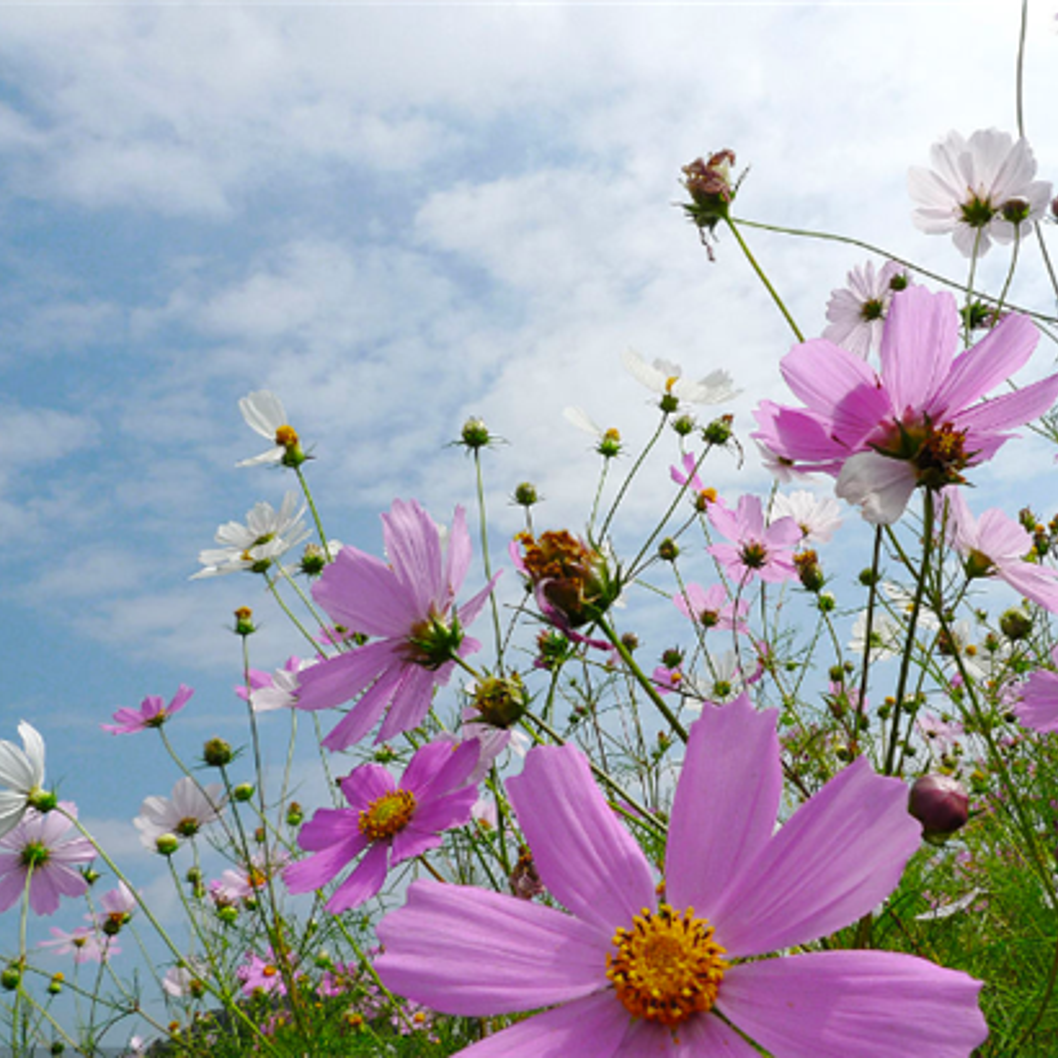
How far is the white cosmos flower at (976, 189) from me, looking through this camera?
Roughly 46.8 centimeters.
Tell me the distance between the camera and the magenta cosmos flower at (904, 403).
Roughly 25.1 centimeters.
